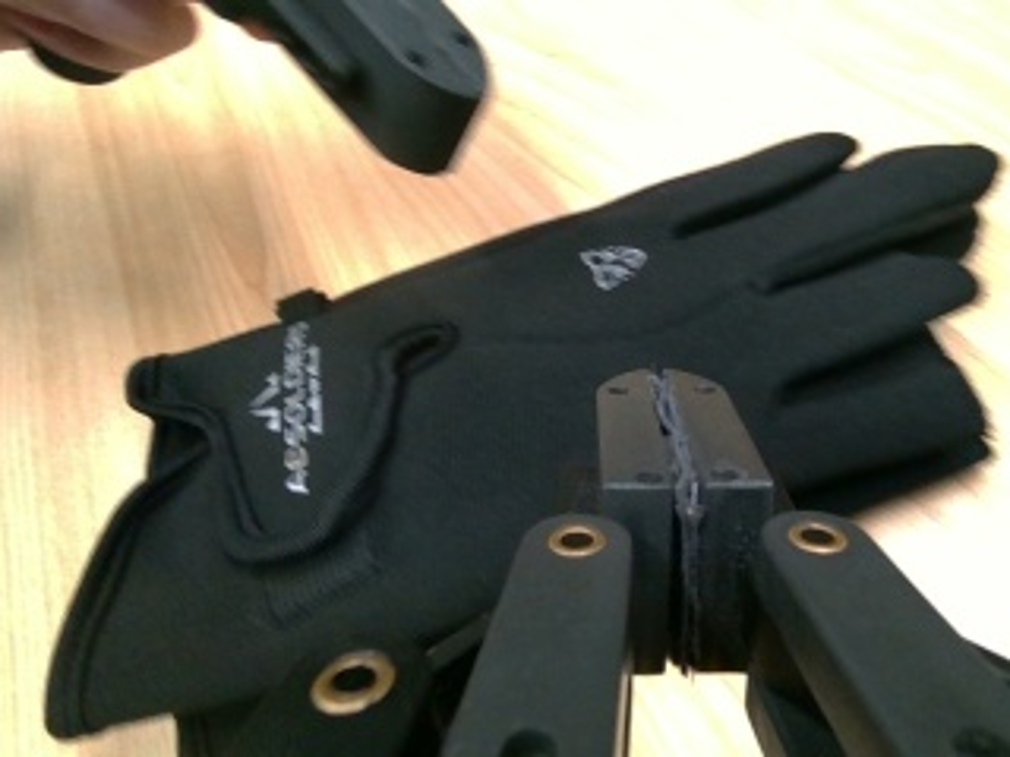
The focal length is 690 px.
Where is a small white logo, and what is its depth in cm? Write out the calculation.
Location: (285, 405)
Edge pixels: (250, 410), (320, 407)
Size in pixels = √((320 − 250)² + (410 − 407)²) = 70 px
Physical size ≈ 1.7 cm
Depth = focal length × physical size ÷ size in pixels = 690 × 1.7 ÷ 70 = 16.8 cm
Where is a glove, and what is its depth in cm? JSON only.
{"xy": [374, 433], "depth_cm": 14.6}
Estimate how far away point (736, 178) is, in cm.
17.6
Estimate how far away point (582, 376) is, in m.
0.135
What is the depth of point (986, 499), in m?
0.151
